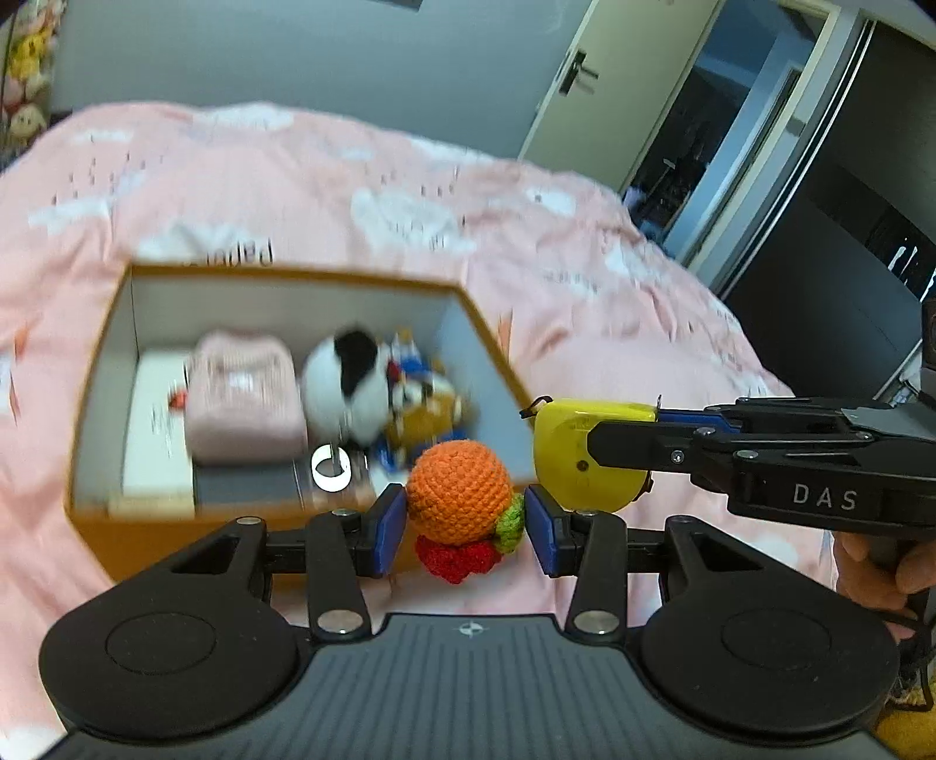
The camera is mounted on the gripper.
The physical width of the orange crochet fruit located at (460,489) comes out to 3.5 cm.
Comparing the box located at (161,312) with the orange crochet fruit located at (460,489), the nearer to the camera is the orange crochet fruit.
